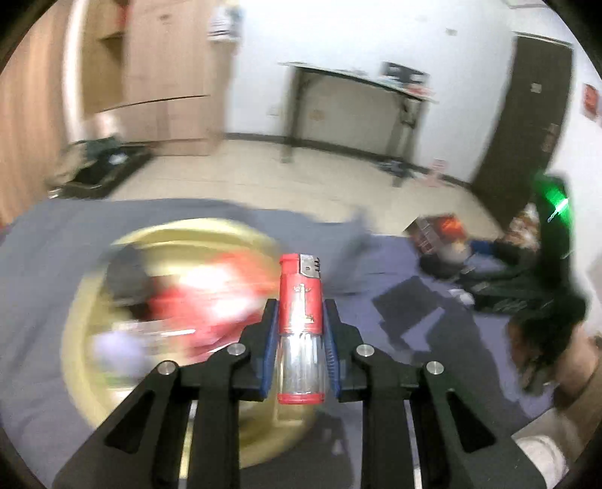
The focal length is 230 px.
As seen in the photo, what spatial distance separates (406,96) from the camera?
4.637ft

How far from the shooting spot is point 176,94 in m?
1.09

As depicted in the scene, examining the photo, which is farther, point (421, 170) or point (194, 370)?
point (421, 170)

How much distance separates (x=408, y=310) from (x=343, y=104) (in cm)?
179.0

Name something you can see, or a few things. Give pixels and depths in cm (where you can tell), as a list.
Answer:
- dark door (526, 113)
- purple cover (432, 312)
- red lighter (300, 289): 11.6 cm
- red box (210, 297)
- black table (295, 107): 149.9 cm
- wooden wardrobe (165, 75): 96.6 cm

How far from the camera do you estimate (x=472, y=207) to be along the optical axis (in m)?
1.81

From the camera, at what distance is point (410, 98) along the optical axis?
1417 mm

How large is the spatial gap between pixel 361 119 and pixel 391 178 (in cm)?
56.6

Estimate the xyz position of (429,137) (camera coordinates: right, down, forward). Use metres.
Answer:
(1.221, -1.022, 1.699)

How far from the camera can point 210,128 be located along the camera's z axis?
4.461ft

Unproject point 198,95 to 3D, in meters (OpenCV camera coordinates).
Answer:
(-0.633, -0.970, 1.137)

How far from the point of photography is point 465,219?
63.50 inches

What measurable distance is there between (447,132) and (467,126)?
0.26 m

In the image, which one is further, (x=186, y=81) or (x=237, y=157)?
(x=237, y=157)

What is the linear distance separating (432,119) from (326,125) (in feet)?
3.27

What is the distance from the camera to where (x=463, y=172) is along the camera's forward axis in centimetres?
192.0

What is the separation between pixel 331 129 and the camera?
5.655 feet
